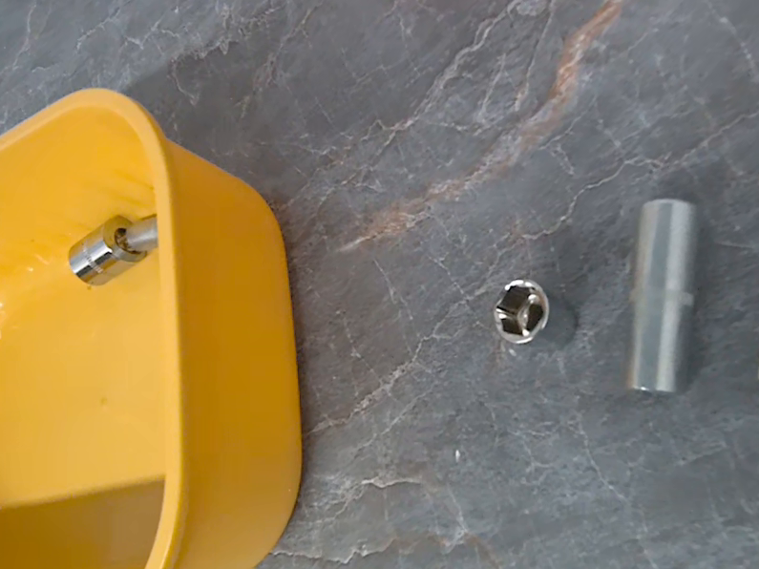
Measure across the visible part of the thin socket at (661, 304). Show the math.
True span ≈ 4.8 cm
Edges: (655, 392), (669, 198)
Span in the image = √((669 − 655)² + (392 − 198)²) = 195 px
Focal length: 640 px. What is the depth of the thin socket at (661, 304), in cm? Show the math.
Distance from the camera = focal length × true span / span in the image = 640 × 4.8 / 195 = 15.8 cm
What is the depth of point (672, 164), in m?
0.18
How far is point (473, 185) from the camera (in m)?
0.21
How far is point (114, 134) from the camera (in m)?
0.22
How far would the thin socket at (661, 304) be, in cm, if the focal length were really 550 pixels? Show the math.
Distance from the camera = focal length × true span / span in the image = 550 × 4.8 / 195 = 13.5 cm
